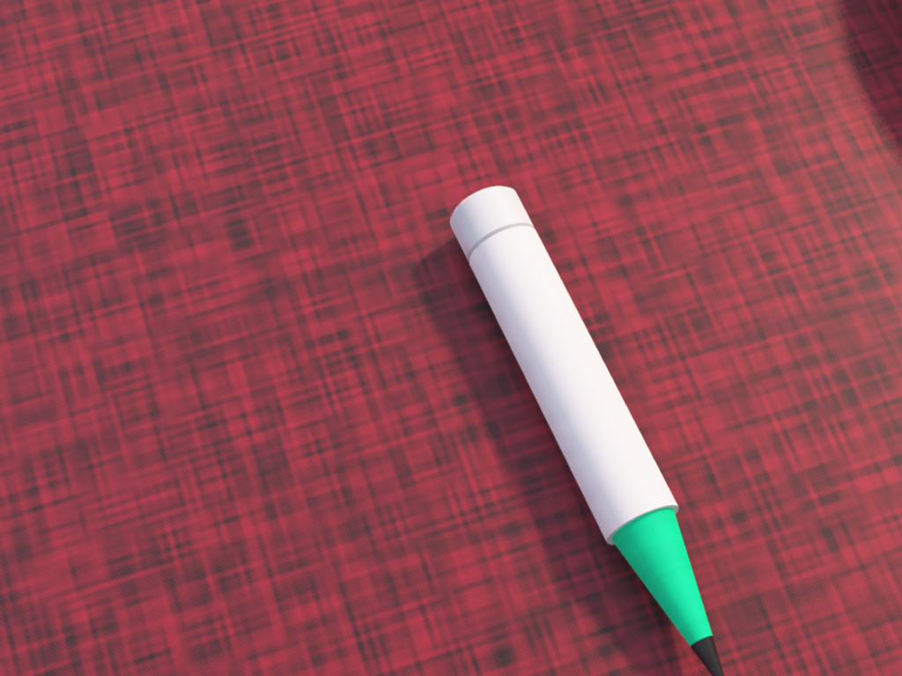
(1) Less than 500 mm from the camera: is that where the marker located at (582,406) is?
Solution: Yes
(2) How far away does the surface at (721,90) sit from the point where this was shot?
Solution: Maybe 414 mm.
(3) Range to the surface at (706,637)?
Solution: Around 347 mm.
(4) Where along the depth axis is the surface at (500,209), counting from the camera?
Solution: Maybe 382 mm.
